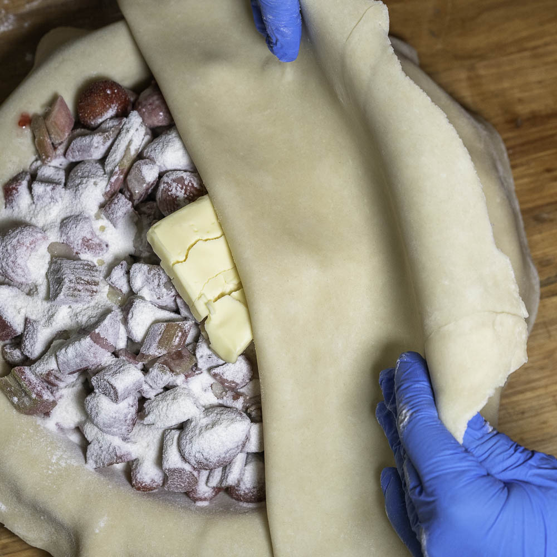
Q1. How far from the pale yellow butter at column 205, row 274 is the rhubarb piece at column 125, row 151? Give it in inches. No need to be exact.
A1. Looks like 3 inches.

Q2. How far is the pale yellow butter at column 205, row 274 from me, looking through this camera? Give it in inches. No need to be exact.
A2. Approximately 16 inches.

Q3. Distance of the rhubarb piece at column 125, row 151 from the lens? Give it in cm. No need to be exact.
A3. It's roughly 44 centimetres from the lens.

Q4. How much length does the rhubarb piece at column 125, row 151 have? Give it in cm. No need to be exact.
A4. around 4 centimetres

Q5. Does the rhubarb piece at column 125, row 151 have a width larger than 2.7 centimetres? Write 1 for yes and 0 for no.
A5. 0

